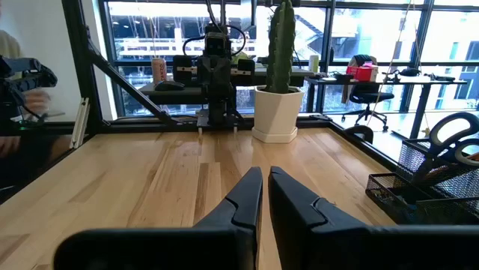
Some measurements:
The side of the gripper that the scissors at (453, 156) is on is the right.
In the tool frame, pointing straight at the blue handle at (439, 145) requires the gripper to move down.
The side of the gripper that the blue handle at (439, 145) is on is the right.
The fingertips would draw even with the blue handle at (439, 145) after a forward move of 0.221 meters.
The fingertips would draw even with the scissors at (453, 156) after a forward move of 0.206 meters.
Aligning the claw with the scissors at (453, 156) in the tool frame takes 0.276 meters right and 0.087 meters down.
